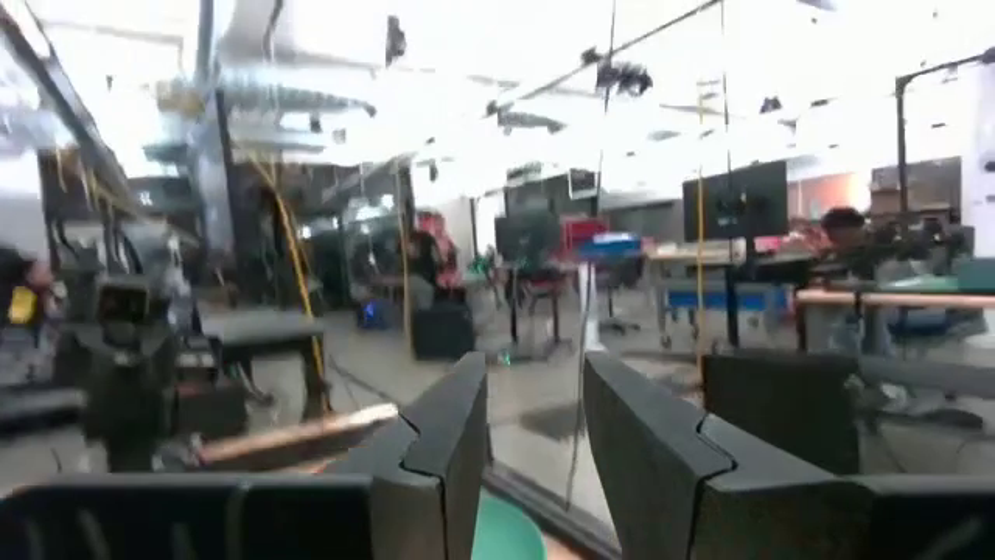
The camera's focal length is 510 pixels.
In the end effector frame, the vertical misalignment between the approach axis and the green plate at [509, 537] is 0.33 m down.
The remaining forward travel before the fingers are even with the green plate at [509, 537] is 0.26 m.
